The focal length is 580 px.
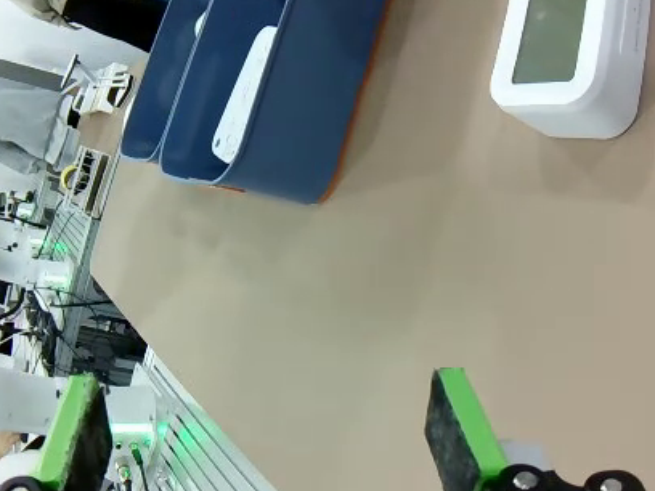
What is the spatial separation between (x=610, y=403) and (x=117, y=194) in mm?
1054

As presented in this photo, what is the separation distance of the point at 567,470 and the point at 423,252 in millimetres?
174

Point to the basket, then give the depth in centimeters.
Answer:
[337,68], 46.2 centimeters

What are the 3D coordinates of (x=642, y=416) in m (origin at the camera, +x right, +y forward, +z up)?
(0.148, 0.238, -0.081)

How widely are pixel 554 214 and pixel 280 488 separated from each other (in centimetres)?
30.6

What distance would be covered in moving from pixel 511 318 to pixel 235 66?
0.426m

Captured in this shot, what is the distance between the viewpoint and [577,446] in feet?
0.858

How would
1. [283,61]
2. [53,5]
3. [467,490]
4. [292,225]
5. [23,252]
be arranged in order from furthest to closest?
1. [23,252]
2. [53,5]
3. [292,225]
4. [283,61]
5. [467,490]

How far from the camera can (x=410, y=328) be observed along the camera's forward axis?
37.8cm

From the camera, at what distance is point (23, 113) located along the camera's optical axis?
2396mm

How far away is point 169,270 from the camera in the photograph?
2.524 feet

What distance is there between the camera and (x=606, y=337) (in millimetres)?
265

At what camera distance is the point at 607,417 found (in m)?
0.252

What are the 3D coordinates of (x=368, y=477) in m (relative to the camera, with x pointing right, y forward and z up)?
(0.028, 0.372, -0.157)

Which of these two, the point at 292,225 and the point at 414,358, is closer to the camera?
the point at 414,358

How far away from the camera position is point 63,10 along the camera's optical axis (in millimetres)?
2064

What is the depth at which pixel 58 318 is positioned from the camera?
2.053 m

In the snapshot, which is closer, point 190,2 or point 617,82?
point 617,82
